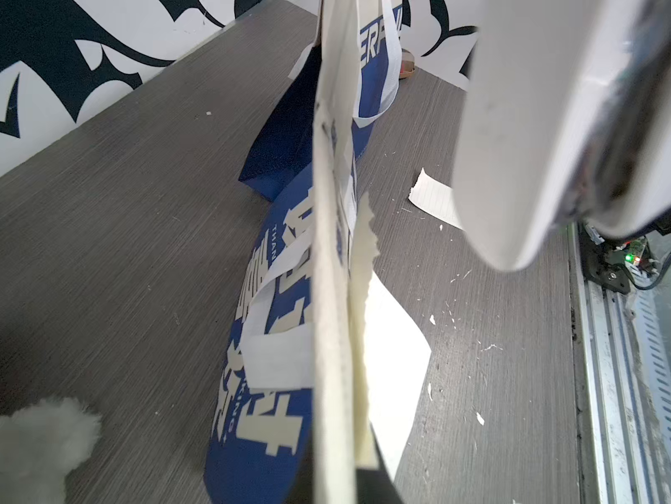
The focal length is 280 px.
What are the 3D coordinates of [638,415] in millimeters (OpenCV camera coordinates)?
(371, 187, 350)

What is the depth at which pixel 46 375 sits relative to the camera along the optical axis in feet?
0.81

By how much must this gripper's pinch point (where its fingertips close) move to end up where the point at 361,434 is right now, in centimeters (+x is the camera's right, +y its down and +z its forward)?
(0.5, -1.1, -3.5)

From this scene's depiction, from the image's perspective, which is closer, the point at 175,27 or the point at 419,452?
the point at 419,452

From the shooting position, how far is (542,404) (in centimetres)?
33.2

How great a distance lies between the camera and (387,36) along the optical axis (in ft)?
0.96

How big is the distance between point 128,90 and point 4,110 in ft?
0.50

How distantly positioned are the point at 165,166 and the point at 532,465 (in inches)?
21.01

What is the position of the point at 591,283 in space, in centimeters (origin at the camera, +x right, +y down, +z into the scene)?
(39.3, 4.4, 43.2)

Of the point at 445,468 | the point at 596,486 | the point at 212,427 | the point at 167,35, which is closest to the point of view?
the point at 212,427

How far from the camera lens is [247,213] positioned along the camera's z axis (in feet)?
1.18

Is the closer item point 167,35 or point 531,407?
point 531,407

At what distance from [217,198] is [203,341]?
6.61 inches

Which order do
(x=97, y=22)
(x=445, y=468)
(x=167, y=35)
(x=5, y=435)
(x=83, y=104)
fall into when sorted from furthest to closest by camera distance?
1. (x=167, y=35)
2. (x=83, y=104)
3. (x=97, y=22)
4. (x=445, y=468)
5. (x=5, y=435)

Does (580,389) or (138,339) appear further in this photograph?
(580,389)

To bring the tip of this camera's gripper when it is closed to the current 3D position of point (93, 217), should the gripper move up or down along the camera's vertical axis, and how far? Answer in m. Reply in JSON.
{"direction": "up", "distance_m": 0.084}

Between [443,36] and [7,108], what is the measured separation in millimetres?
744

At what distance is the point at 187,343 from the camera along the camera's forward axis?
0.28 meters

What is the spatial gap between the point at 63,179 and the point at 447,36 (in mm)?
736

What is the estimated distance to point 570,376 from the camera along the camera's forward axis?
0.36 metres

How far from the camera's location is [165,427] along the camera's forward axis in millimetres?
250

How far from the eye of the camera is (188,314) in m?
0.29

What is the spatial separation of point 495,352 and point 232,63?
0.58 metres

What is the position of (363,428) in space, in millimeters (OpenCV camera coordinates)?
(6, 36, 62)

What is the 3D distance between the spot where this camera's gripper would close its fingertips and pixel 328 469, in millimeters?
34

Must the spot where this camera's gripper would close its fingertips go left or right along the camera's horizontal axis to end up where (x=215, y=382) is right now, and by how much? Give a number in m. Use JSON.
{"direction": "left", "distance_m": 0.114}

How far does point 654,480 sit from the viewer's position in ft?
1.04
